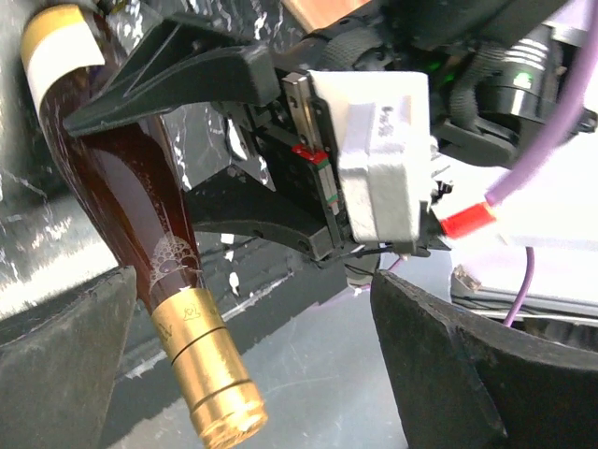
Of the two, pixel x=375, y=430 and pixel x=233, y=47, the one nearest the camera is pixel x=233, y=47.
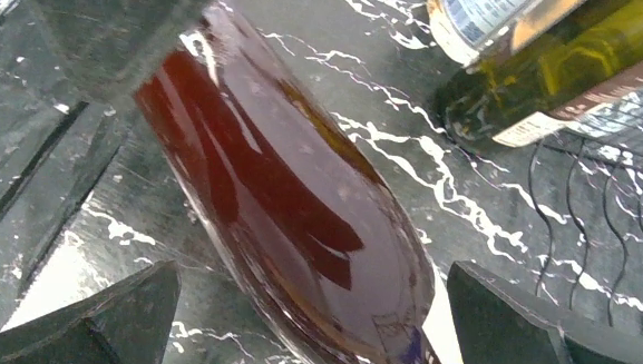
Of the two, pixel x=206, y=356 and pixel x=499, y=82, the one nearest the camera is pixel x=206, y=356.
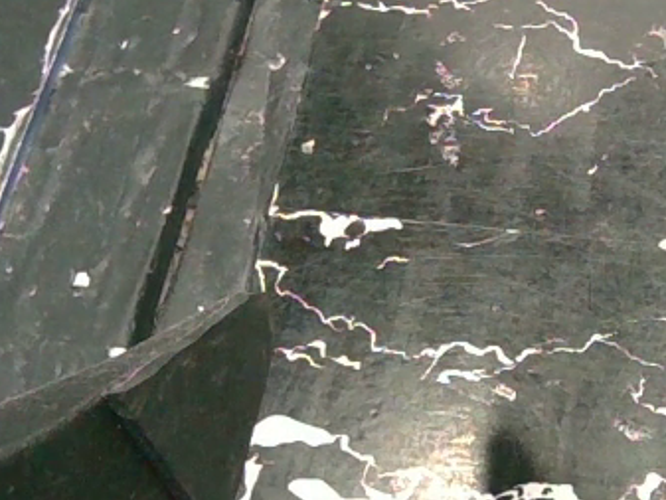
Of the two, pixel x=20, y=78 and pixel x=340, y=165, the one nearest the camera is pixel x=340, y=165.
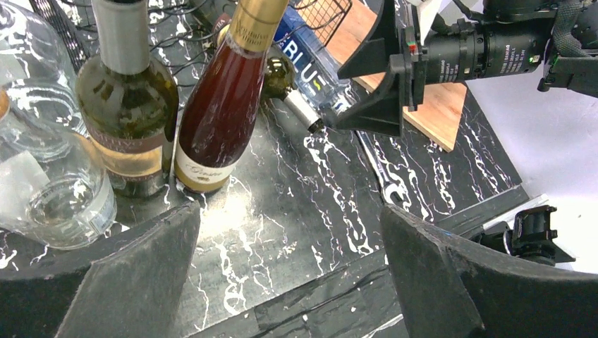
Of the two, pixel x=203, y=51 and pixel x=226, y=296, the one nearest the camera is pixel x=226, y=296.
